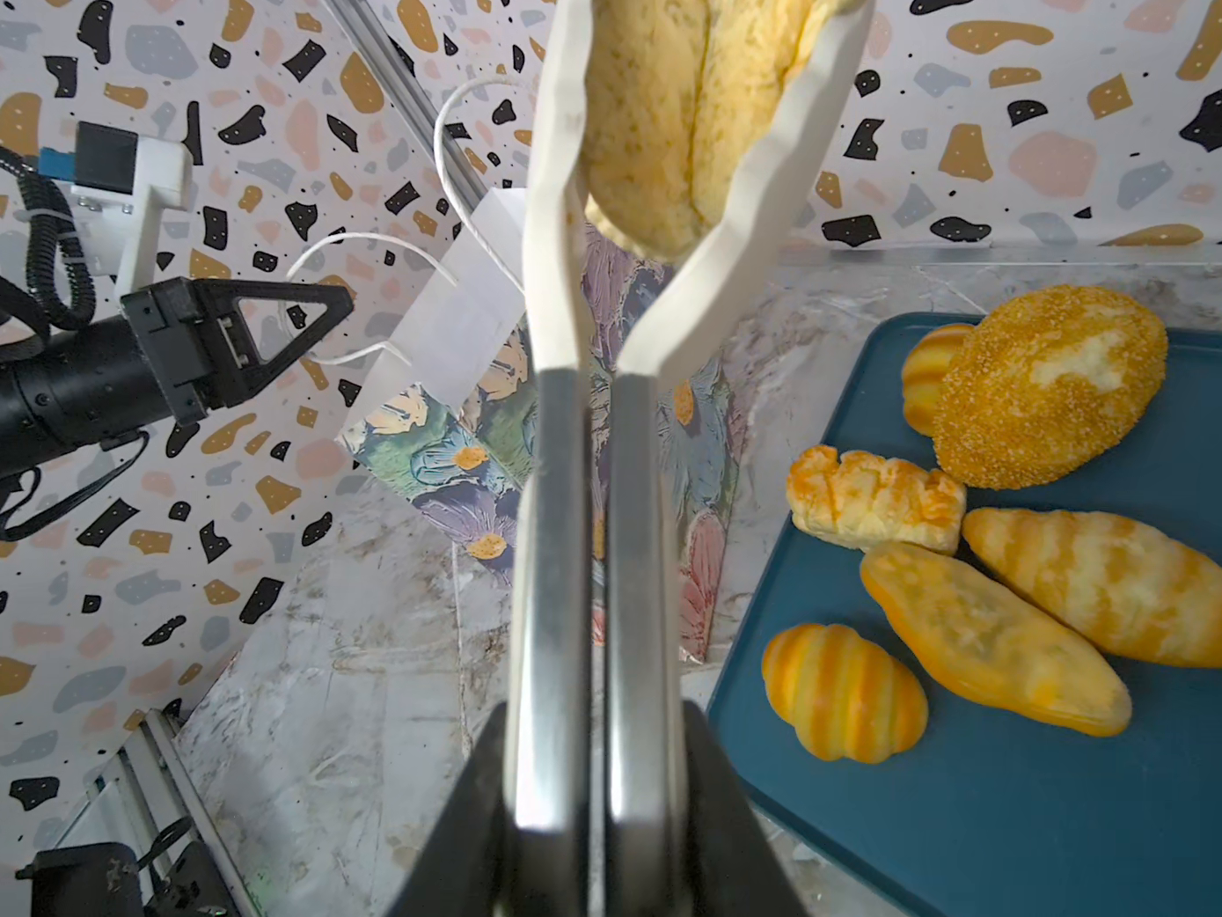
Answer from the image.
the ridged golden fake bread at (864,500), width
A: 3.0 cm
B: 5.9 cm
B
Now find how far the dark-blue tray at (1186,823) is from the ridged golden fake bread at (864,500).
A: 10.2 cm
B: 19.3 cm
C: 5.4 cm
D: 2.9 cm
B
Camera-to-ridged golden fake bread at (864,500) range?
A: 83.4 cm
B: 381.8 cm
C: 178.4 cm
D: 39.0 cm
D
